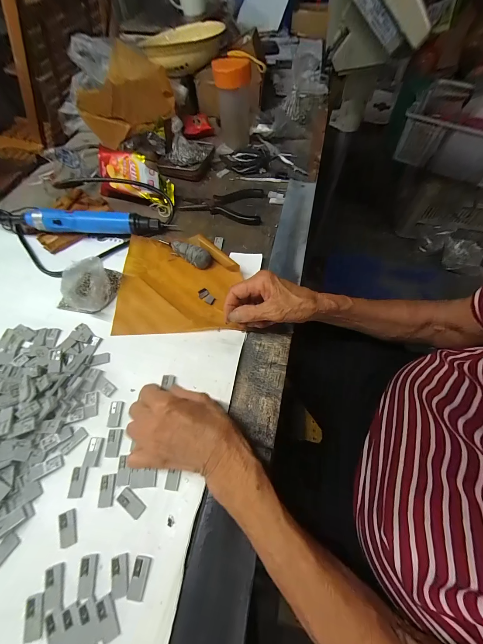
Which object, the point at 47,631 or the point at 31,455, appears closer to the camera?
the point at 47,631

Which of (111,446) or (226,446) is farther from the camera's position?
(111,446)

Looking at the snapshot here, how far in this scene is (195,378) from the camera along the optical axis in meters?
0.298

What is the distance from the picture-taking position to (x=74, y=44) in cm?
58.7

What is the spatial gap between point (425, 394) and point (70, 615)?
0.376 metres

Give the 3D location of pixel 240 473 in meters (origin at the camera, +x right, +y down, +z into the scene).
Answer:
(-0.001, 0.124, 0.200)

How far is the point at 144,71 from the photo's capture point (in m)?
0.598

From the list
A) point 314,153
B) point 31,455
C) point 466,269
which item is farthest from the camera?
point 466,269

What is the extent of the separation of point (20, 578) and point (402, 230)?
5.578ft

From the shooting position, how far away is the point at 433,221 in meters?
1.241

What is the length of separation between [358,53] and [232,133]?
284mm

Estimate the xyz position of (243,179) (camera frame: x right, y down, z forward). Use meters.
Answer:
(0.003, -0.303, 0.520)

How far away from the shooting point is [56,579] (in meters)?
0.218

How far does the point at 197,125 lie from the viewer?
2.009 ft

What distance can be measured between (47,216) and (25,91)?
0.919 meters

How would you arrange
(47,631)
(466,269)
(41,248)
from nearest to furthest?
(47,631)
(41,248)
(466,269)

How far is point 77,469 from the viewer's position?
259 mm

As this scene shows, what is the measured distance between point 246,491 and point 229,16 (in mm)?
1978

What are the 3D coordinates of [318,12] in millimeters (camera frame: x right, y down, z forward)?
(365, -1471, 1167)

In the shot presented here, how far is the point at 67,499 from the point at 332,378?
0.397m

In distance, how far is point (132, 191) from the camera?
45.2cm

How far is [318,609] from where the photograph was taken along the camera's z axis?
17.5cm

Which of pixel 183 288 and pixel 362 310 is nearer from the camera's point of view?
pixel 362 310
